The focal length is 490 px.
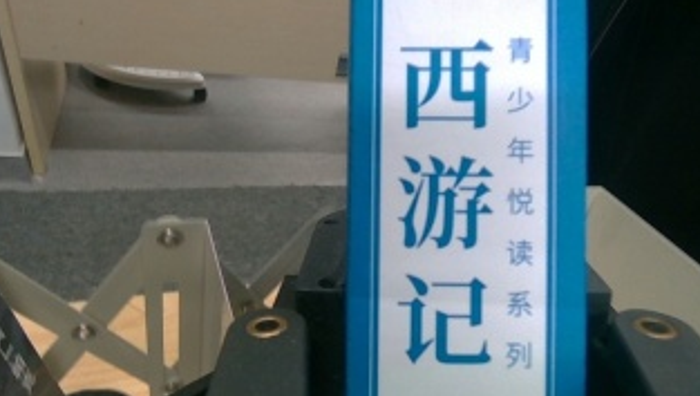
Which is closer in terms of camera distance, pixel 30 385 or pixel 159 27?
pixel 30 385

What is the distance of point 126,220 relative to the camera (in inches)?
50.93

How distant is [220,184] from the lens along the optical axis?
1.49 metres

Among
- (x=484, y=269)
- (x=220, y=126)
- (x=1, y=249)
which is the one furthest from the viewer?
(x=220, y=126)

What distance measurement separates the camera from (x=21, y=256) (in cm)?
113.8

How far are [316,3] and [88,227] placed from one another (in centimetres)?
81.7

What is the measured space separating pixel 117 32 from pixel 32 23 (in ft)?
0.56

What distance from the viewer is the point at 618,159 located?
138.9 cm

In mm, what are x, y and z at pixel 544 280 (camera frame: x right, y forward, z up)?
(28, 67, -12)

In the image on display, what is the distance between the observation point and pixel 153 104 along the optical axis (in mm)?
1793

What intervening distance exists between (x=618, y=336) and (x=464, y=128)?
0.04 metres

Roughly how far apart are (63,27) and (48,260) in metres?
0.54

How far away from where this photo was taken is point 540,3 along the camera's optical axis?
6.8 cm

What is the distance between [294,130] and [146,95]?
0.55 metres

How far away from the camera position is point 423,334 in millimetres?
68

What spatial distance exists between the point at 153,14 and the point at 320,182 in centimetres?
67.3

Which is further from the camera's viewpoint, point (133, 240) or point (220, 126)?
point (220, 126)

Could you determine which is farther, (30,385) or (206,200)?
(206,200)

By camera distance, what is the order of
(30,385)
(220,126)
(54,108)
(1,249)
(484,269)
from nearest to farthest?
(484,269)
(30,385)
(1,249)
(54,108)
(220,126)

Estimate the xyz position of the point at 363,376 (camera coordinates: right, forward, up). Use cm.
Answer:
(0.2, 6.9, -2.6)

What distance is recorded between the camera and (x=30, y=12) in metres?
1.14

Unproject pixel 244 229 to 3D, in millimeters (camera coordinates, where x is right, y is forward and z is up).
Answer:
(-287, 1355, -88)

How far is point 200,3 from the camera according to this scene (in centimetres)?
122.9
